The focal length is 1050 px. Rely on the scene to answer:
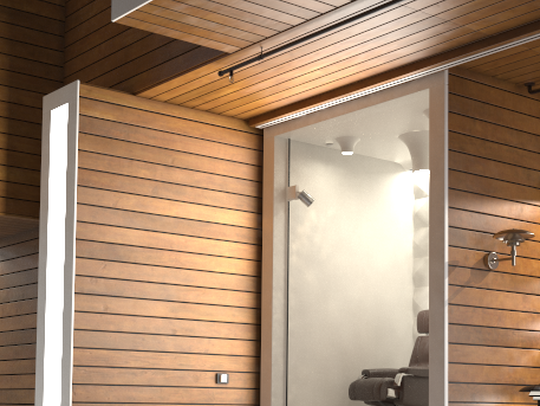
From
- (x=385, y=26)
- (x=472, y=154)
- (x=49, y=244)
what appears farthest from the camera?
(x=49, y=244)

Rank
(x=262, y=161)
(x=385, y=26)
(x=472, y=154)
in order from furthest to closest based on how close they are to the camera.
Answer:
(x=262, y=161) → (x=472, y=154) → (x=385, y=26)

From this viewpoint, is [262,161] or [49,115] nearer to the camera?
[49,115]

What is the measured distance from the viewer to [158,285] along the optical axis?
813cm

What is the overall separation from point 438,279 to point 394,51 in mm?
1568

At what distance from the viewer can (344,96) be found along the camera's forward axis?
8.04 m

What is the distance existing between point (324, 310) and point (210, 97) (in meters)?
2.06

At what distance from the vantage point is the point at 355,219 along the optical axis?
367 inches

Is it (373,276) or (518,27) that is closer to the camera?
(518,27)

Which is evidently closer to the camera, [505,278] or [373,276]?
[505,278]

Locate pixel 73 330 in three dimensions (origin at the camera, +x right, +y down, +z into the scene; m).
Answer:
(-1.44, 0.93, 7.61)

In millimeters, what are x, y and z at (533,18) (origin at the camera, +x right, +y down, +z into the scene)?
(1610, -1114, 6639)

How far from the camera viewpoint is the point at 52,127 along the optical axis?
8.21 meters

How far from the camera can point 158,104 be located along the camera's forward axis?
839 cm

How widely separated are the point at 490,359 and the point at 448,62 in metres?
2.07

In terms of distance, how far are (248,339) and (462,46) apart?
117 inches

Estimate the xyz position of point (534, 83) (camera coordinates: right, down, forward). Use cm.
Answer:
(194, -86, 789)

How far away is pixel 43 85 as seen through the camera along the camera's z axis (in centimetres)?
910

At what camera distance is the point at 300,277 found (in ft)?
29.0

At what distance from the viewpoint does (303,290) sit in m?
8.82

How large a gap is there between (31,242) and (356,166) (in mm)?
2984

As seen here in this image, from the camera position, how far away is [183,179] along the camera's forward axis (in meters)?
8.44

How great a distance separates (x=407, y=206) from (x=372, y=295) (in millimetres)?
958
